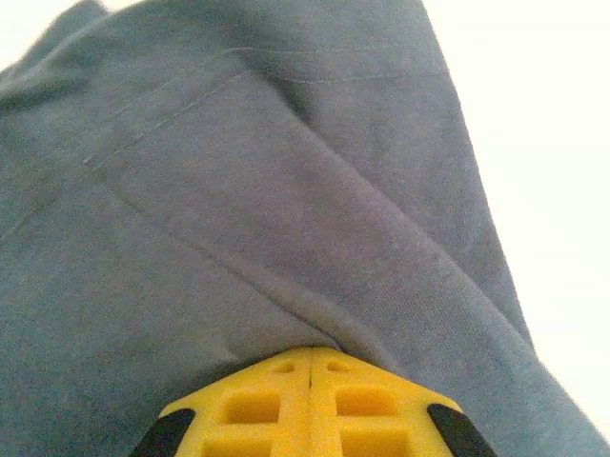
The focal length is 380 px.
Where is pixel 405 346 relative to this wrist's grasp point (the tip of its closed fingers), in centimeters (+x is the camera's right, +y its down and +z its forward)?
(2.4, -0.4, 0.3)

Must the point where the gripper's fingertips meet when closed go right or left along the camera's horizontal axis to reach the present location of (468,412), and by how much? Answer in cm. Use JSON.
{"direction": "right", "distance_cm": 4.2}

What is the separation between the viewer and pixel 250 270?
9.3 centimetres

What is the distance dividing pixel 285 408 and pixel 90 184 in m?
0.072

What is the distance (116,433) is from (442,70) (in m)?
0.128

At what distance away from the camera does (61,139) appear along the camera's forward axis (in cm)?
9.3

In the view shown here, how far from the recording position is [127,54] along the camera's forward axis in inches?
3.80

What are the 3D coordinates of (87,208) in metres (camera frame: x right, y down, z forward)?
(-0.055, -0.005, 0.093)

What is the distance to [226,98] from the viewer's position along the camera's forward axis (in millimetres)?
99

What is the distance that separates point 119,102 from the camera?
0.095 m

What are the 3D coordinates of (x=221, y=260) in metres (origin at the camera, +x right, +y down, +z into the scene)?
(-0.021, 0.008, 0.093)

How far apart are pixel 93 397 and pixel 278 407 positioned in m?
0.048

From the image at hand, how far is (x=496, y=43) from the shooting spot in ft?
0.367

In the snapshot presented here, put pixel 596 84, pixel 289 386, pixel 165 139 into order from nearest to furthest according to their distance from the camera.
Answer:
pixel 289 386 → pixel 165 139 → pixel 596 84

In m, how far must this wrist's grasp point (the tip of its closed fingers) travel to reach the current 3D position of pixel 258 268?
0.028

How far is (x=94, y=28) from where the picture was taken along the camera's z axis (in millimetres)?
95

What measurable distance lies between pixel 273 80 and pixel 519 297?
0.317ft

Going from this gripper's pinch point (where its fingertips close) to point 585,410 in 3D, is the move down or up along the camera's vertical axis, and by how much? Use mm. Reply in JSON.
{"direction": "down", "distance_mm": 24}

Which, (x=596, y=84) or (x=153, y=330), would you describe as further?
(x=596, y=84)

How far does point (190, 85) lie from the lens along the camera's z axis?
9.8 centimetres

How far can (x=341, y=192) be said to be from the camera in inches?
3.84

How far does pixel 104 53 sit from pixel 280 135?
0.050 meters

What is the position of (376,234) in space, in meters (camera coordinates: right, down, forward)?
(0.018, 0.002, 0.097)

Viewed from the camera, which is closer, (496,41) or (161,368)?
(161,368)

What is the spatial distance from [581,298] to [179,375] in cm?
12.4

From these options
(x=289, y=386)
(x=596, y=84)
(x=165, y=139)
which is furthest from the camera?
(x=596, y=84)
